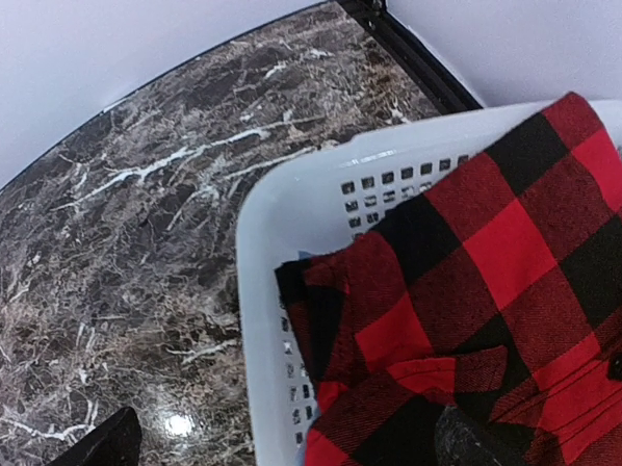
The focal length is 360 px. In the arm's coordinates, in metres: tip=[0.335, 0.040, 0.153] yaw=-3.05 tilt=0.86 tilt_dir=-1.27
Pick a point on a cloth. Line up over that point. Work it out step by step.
Cloth: pixel (480, 301)
Where the gripper would land: (311, 419)
Gap right in the image ≈ 0.077 m
Gap up in the image ≈ 0.046 m
Image right, in the arm's axes = (cos(yaw), sin(yaw)) = (cos(-3.05), sin(-3.05)) = (-0.996, -0.091)
Image up, in the arm's axes = (-sin(yaw), cos(yaw)) = (0.091, -0.996)
Move = gap right · image right + gap up · image up = 0.077 · (-0.996, -0.091) + 0.046 · (0.091, -0.996) = (-0.073, -0.053) m
Target = tip + move = (0.335, 0.040) + (-0.073, -0.053) = (0.262, -0.013) m
Distance to move = √((-0.073)² + (-0.053)²) = 0.090 m
Lined up before moving (within 0.02 m)? 0.090 ≥ 0.02, so no
